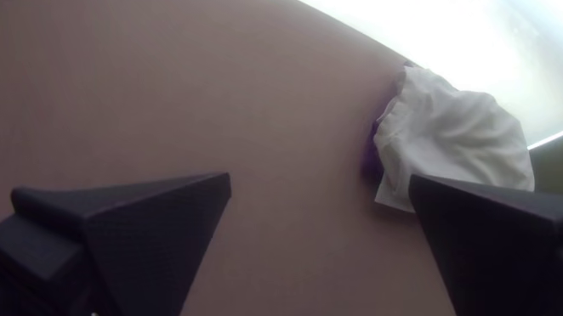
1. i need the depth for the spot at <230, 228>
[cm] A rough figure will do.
Maybe 36 cm.
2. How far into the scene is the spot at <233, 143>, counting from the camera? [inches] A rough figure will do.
15 in or so.
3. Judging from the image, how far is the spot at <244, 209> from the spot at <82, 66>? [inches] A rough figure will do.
Close to 13 in.
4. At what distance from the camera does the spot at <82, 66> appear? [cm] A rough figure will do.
Roughly 38 cm.
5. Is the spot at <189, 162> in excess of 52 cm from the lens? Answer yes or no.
no
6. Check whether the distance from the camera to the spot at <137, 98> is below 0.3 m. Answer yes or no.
no
